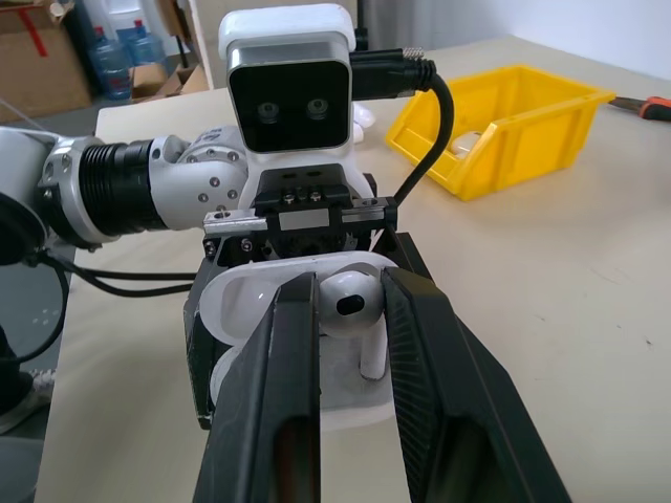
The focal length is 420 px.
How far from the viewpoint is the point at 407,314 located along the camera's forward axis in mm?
75

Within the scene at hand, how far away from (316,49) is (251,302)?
84 mm

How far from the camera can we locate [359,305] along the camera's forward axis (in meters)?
0.097

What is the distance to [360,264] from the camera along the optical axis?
10.0 cm

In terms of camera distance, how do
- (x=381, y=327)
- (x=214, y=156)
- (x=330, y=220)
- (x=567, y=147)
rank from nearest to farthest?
(x=381, y=327) < (x=330, y=220) < (x=214, y=156) < (x=567, y=147)

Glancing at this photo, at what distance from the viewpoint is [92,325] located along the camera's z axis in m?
0.300

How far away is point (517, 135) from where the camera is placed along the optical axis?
37.1 centimetres

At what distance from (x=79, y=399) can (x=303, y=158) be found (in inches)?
8.36

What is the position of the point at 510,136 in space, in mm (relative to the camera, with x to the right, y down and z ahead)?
(161, -102, 364)

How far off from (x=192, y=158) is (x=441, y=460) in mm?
212

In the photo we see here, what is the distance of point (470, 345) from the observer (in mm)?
68

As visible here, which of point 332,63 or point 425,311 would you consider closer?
point 425,311

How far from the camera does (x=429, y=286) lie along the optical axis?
8.4 cm

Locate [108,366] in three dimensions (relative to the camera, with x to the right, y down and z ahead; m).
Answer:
(-0.146, 0.076, 0.272)

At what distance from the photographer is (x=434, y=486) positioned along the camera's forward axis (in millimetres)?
65

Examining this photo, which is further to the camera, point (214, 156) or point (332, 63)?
point (214, 156)

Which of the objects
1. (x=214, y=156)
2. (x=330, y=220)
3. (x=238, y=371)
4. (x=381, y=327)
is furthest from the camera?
(x=214, y=156)

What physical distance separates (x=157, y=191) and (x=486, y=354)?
0.206 m

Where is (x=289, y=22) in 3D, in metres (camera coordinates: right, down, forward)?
(-0.013, -0.075, 0.134)

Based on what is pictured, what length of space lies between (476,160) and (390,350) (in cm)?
31.4

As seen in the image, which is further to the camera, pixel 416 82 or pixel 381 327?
pixel 416 82

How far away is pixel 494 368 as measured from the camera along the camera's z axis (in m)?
0.065

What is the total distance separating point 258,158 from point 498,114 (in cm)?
43.3
